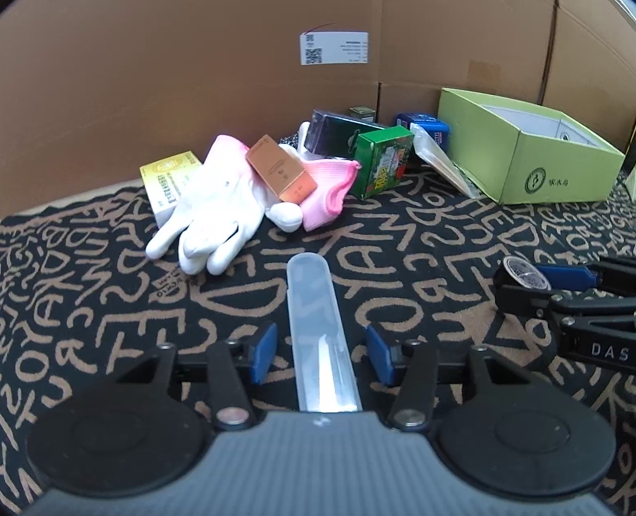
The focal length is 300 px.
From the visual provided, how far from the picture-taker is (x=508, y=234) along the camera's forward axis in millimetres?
244

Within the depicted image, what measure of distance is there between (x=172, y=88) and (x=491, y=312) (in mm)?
373

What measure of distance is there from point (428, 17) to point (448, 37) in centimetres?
4.2

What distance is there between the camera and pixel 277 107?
0.32 metres

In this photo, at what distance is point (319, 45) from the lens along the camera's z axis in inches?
11.01

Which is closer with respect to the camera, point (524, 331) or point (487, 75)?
point (524, 331)

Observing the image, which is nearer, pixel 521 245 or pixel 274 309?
pixel 274 309

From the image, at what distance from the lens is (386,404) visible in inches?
5.31

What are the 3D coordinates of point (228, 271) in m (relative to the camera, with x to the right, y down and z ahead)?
(-0.062, 0.009, 0.205)

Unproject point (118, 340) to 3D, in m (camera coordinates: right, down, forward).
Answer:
(-0.127, 0.052, 0.156)

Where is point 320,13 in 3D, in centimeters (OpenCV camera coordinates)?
(0.2, -26.9, 25.3)

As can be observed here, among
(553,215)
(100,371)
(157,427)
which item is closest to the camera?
(157,427)

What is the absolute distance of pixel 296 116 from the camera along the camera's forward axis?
335mm

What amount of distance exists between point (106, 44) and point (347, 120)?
290 millimetres

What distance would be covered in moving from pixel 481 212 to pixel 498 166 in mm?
58

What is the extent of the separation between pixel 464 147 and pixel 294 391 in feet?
1.09

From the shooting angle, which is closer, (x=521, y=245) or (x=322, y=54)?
(x=521, y=245)

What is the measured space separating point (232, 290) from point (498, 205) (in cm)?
27.9

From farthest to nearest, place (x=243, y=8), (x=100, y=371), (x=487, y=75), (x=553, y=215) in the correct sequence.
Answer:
(x=487, y=75), (x=553, y=215), (x=243, y=8), (x=100, y=371)

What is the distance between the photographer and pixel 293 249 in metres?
0.22

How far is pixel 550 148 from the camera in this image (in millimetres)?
235

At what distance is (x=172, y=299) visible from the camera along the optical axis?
0.18m

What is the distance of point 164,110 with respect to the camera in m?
0.29
